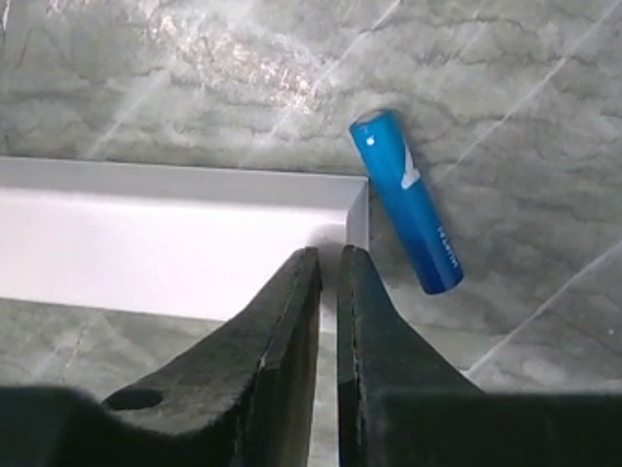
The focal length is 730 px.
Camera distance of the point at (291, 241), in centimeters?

15.2cm

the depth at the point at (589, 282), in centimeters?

16.5cm

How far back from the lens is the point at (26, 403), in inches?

1.4in

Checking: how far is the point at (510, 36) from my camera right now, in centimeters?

14.7cm

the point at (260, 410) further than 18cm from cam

no

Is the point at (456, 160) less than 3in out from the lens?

no

